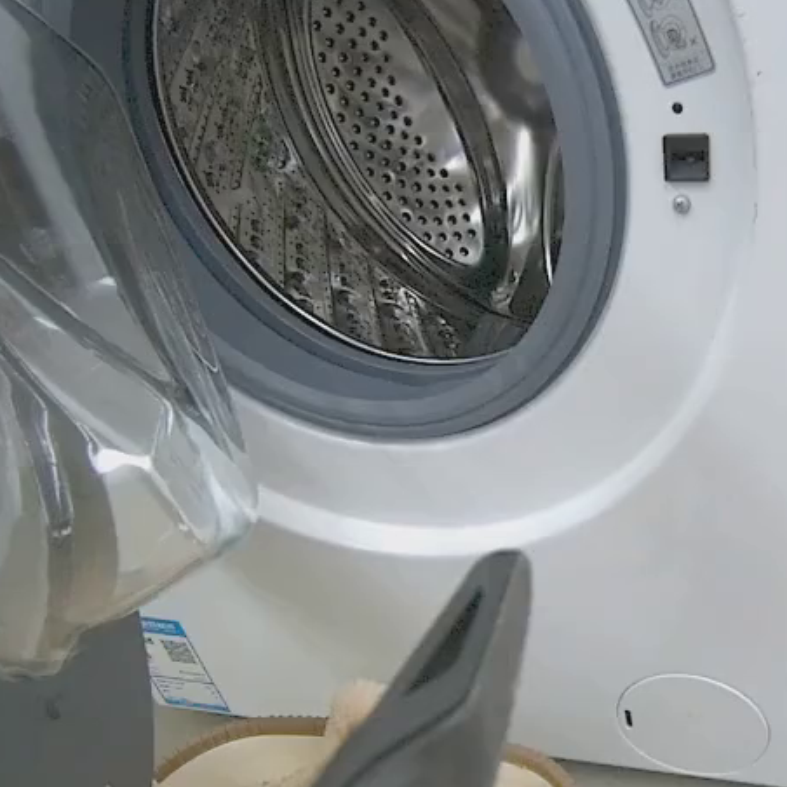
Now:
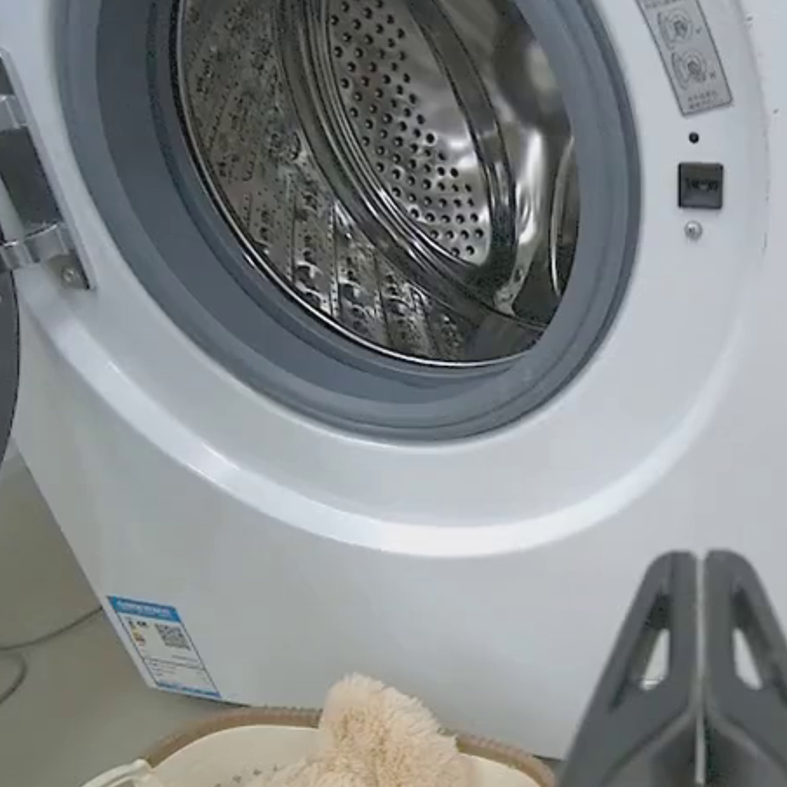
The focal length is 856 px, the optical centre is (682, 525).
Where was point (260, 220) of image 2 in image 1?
[249, 228]
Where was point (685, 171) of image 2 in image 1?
[670, 143]
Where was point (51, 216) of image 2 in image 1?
[43, 219]
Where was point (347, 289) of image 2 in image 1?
[341, 295]
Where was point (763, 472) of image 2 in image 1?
[766, 452]
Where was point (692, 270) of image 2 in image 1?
[682, 246]
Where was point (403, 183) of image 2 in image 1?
[393, 187]
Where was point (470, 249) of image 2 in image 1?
[464, 251]
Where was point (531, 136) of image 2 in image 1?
[519, 132]
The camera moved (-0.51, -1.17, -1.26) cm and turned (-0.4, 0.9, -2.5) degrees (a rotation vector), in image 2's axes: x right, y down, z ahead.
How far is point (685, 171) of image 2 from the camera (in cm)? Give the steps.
In image 1: (670, 143)
Lens distortion: small
Without the rotation = (670, 143) rotated by (0.4, -0.9, 2.5) degrees = (673, 135)
Disparity in y = 135 - 171 = -36 px
Pixels from centre = 135 - 525 = -390 px
Depth = (focal length × move down - pixels from centre × move ahead) / disparity = (856 × (-1.17) - (-390) × (-1.26)) / (-36) = (-1001.52 - 491.4) / (-36) = -1492.92 / (-36) = 41.5 cm
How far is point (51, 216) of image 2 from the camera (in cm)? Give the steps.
In image 1: (43, 219)
Lens distortion: too large to triangulate
Depth ≈ 51.5 cm
